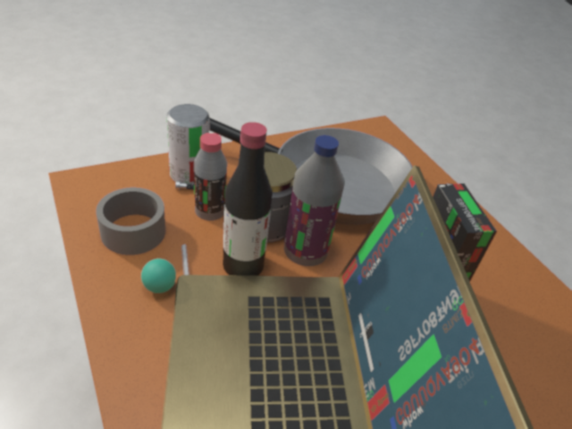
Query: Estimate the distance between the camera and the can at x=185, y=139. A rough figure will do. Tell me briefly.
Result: Roughly 79 cm from the viewpoint.
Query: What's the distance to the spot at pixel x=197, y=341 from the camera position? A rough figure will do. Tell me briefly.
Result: About 62 cm.
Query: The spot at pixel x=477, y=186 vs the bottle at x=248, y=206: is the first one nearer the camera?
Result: no
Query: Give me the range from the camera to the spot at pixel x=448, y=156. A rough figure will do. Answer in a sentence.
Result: The camera is 225 cm from the spot at pixel x=448, y=156.
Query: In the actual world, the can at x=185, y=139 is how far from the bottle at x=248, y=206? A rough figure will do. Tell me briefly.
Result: Straight line: 22 cm.
